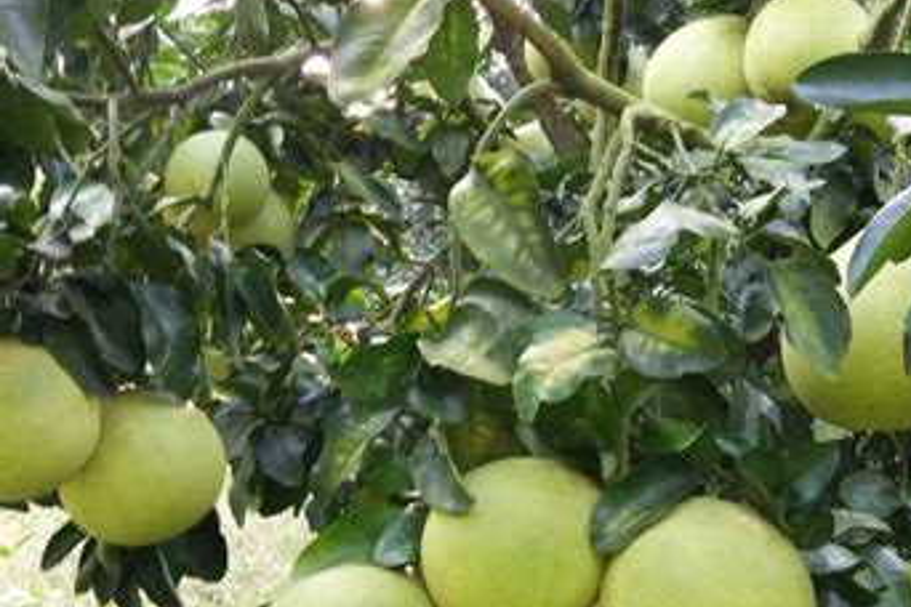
(1) Which is closer to the camera if you compare the glossy dark green leaf at (507, 224) and the green leaf at (909, 89)?
[A] the glossy dark green leaf [B] the green leaf
Solution: [B] the green leaf
(2) For my lab report, what is the width of the glossy dark green leaf at (507, 224)?
[A] 0.2 feet [B] 0.3 feet
Solution: [A] 0.2 feet
(3) Tell me the distance between the glossy dark green leaf at (507, 224) and the green leaf at (909, 89).
[A] 1.2 feet [B] 1.8 feet
Solution: [A] 1.2 feet
